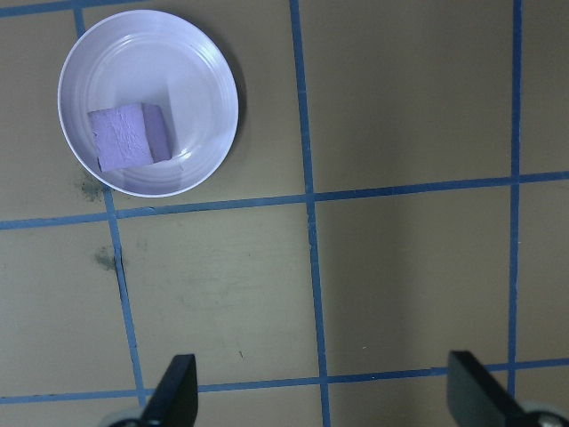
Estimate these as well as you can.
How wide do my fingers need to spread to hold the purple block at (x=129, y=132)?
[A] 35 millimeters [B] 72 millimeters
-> [B] 72 millimeters
